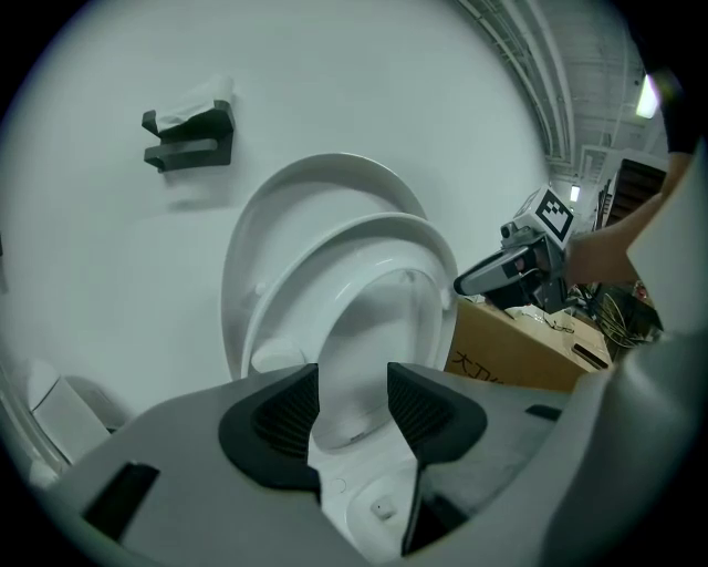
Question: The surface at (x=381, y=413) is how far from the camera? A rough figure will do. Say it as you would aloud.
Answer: Thirty-three centimetres.

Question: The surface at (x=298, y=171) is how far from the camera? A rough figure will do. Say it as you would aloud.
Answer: Sixteen centimetres.

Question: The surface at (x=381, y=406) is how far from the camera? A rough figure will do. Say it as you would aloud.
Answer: Thirty-four centimetres.

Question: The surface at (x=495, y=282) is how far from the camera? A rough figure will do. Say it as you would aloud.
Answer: Seventeen centimetres.

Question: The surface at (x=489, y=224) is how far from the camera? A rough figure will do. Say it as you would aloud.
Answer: Eighty centimetres.

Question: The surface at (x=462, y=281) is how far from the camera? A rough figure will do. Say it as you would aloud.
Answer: Twenty centimetres.

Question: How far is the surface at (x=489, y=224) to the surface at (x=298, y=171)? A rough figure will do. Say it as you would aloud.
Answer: One hundred ten centimetres.

